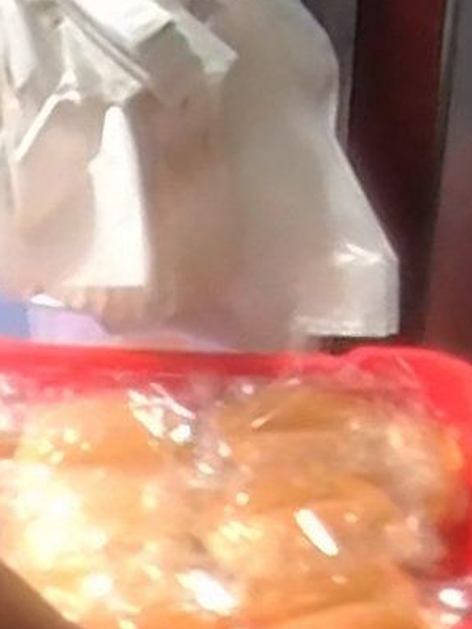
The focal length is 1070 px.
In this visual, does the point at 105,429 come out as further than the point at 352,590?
Yes

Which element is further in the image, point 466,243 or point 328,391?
point 466,243

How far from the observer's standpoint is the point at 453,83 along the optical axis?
106.7cm

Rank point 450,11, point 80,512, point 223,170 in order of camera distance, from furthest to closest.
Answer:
point 450,11, point 223,170, point 80,512

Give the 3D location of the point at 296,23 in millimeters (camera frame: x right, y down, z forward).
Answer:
(51, -242, 901)

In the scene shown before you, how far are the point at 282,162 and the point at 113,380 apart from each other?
0.747ft

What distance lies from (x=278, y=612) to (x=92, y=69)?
15.39 inches

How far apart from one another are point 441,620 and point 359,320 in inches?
12.70

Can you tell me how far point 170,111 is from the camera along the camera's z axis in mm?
835

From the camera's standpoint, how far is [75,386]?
2.857 ft

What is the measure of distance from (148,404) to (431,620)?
0.28 m

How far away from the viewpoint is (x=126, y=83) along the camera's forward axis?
2.487 ft

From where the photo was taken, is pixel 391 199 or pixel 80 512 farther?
pixel 391 199

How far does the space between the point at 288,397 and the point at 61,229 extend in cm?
21.2

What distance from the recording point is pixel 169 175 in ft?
2.83

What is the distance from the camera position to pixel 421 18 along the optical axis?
1078mm

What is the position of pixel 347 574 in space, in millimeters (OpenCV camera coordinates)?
(68, 158, 641)

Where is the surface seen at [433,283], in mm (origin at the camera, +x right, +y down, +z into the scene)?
(208, -32, 1118)

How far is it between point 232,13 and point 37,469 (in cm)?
40.5

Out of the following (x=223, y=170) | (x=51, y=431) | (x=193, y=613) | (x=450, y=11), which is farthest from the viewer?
(x=450, y=11)

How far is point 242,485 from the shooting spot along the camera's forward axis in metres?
0.75

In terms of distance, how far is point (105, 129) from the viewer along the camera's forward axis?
770 mm

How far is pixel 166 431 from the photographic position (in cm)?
78.6
